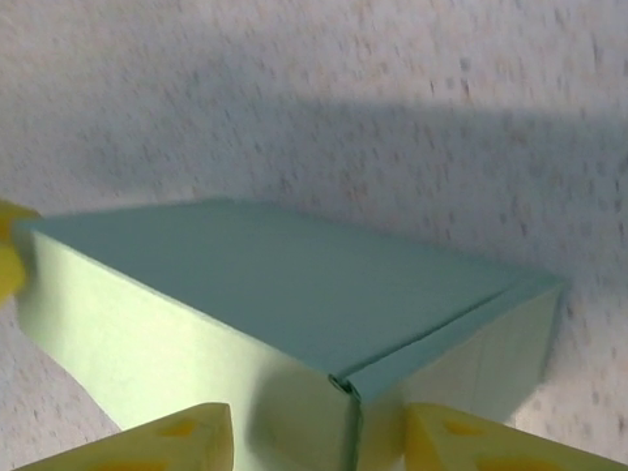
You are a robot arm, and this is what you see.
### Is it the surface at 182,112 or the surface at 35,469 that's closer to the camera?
The surface at 35,469.

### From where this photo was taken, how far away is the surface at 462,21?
211 millimetres.

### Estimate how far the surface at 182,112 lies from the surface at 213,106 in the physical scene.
28 millimetres.

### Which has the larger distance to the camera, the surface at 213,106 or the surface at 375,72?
The surface at 213,106.

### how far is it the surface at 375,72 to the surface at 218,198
102 millimetres.

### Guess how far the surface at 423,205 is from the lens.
205 millimetres.

